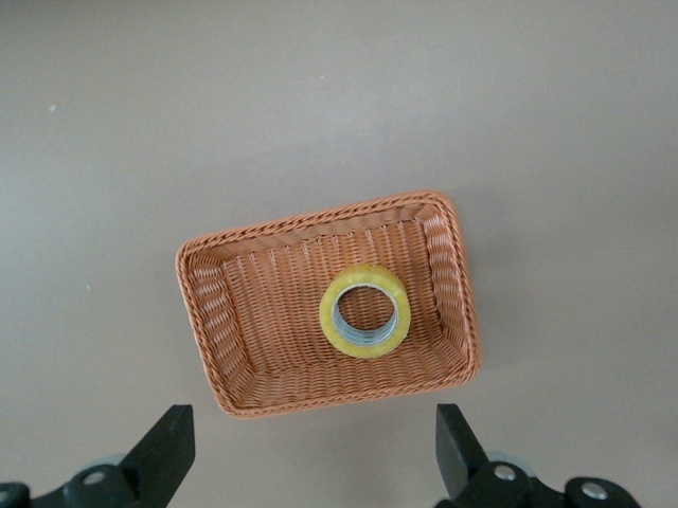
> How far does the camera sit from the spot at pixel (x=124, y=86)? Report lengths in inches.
roughly 20.7 in
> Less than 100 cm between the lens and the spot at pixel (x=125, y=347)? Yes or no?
yes
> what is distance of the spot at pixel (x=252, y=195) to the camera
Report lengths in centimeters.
roughly 54.0 cm
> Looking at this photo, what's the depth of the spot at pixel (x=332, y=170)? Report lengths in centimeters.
roughly 52.7 cm
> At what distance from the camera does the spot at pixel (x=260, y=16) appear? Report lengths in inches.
roughly 19.6 in
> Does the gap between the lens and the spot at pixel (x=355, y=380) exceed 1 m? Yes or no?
no
